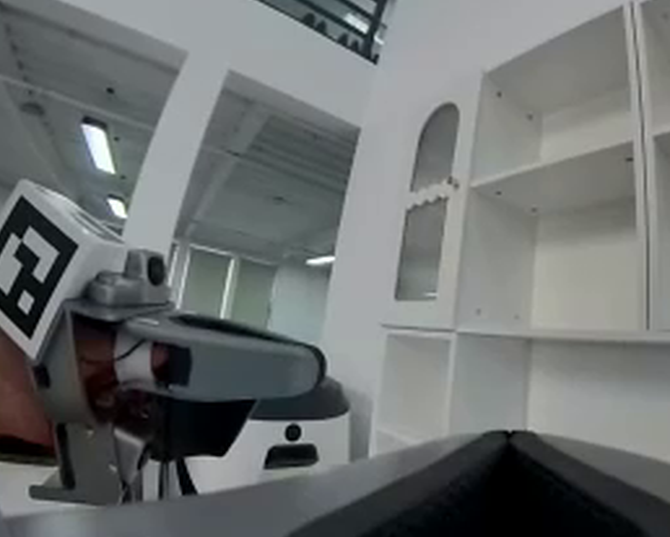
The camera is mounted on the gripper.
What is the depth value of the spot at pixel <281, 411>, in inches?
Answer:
48.3 in, roughly.
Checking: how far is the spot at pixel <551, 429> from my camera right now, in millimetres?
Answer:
Its depth is about 766 mm.
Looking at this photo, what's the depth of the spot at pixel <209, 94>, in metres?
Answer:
1.978 m.
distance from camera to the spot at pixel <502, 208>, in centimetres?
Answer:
Maybe 85.6 cm.
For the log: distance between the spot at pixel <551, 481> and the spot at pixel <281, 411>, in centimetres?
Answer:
About 123.0 cm apart.
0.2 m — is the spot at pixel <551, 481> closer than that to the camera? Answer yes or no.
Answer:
Yes.
